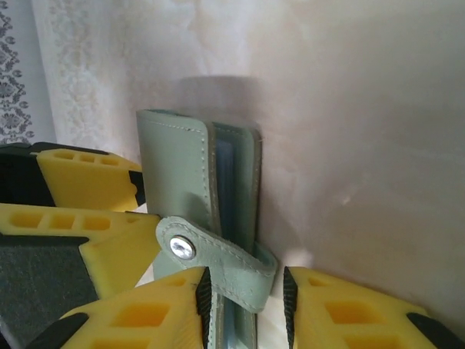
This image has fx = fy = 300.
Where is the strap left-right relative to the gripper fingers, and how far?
0.3 inches to the left
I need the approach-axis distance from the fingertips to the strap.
0.4 inches
